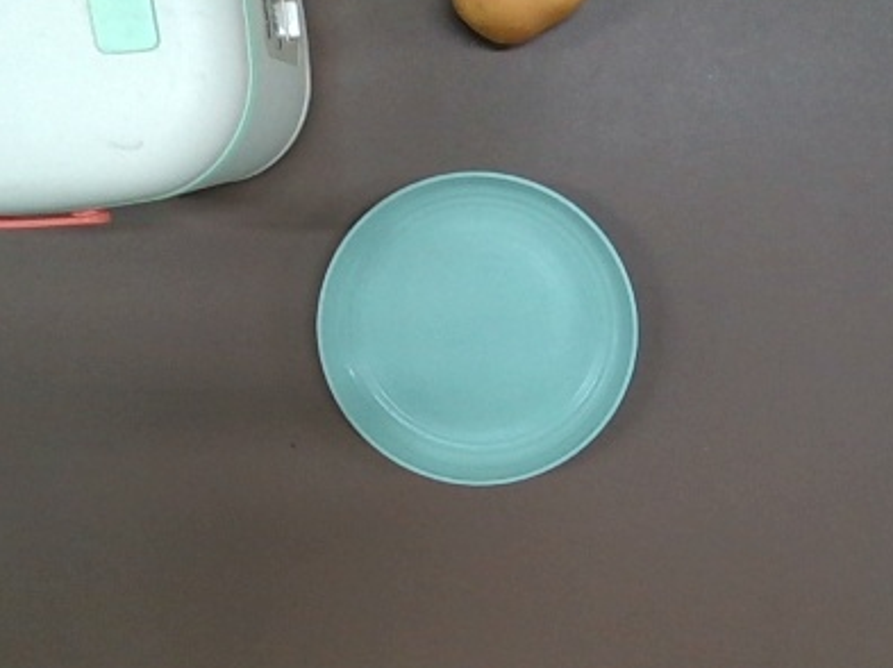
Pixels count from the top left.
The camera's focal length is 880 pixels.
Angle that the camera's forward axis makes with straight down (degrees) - 14 degrees
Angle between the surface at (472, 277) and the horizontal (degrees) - 2 degrees
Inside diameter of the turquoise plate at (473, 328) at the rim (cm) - 18.0 centimeters
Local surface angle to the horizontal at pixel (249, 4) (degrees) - 86 degrees
